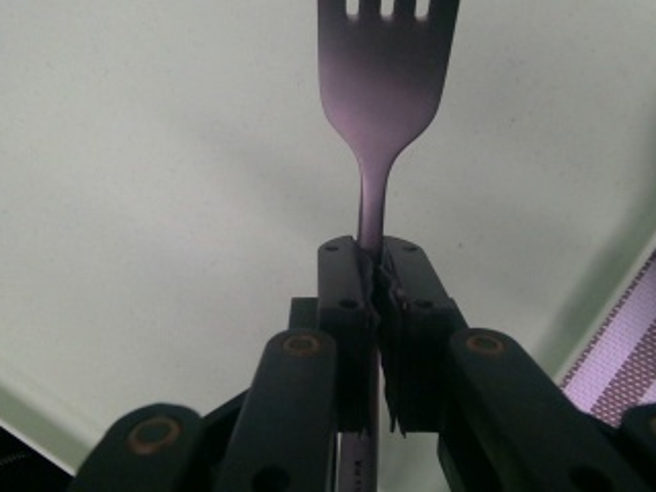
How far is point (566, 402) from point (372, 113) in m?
0.07

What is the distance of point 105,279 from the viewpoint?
188 millimetres

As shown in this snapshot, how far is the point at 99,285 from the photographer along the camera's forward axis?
0.19 meters

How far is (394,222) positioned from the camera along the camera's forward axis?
0.16 m

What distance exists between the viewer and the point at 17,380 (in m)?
0.20

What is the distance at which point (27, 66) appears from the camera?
0.608 feet

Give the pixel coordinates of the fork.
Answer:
(378,113)

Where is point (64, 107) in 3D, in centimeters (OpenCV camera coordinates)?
(-10.9, -5.7, 18.4)

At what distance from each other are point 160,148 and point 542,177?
0.14 metres

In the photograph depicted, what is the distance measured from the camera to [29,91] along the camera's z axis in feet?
0.61

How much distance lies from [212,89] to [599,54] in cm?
13.6

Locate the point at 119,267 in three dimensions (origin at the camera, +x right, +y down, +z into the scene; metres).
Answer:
(-0.087, 0.009, 0.186)

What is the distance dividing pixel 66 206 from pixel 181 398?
9.5cm

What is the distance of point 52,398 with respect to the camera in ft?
0.65

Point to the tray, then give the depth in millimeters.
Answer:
(99, 185), 184 millimeters

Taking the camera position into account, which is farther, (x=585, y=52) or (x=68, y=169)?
(x=68, y=169)

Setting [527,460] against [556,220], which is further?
[556,220]

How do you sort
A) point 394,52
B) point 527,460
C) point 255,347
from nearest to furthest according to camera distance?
point 527,460
point 394,52
point 255,347

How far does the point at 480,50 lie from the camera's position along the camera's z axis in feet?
0.50
